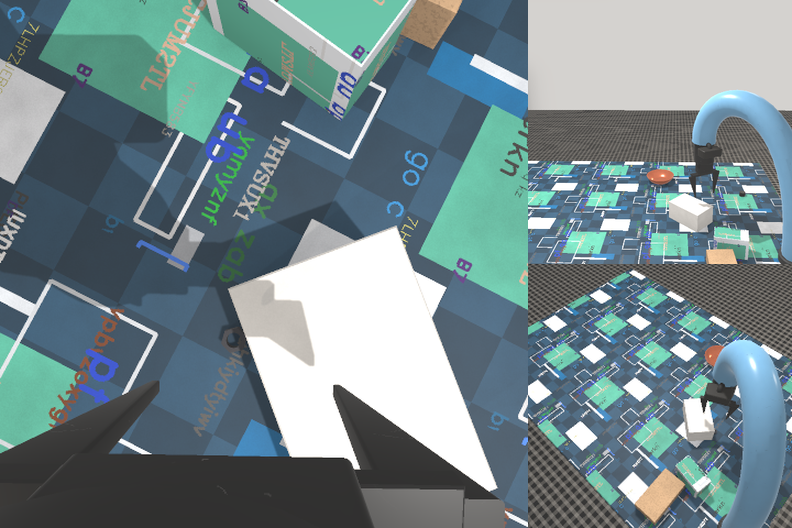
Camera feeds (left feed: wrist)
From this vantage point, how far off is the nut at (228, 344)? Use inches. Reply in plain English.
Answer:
Depth: 9.2 inches.
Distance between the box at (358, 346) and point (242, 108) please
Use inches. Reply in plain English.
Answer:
Roughly 6.2 inches.
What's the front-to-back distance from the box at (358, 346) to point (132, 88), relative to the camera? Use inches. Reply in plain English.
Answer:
The gap is 2.9 inches.
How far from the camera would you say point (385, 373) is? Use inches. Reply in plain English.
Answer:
The camera is 6.9 inches from point (385, 373).
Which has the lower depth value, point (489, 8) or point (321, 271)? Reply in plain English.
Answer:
Point (321, 271) is closest.
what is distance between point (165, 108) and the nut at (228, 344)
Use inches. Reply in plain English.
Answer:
About 5.7 inches apart.
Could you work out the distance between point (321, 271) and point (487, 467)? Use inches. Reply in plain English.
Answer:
Somewhere around 4.4 inches.
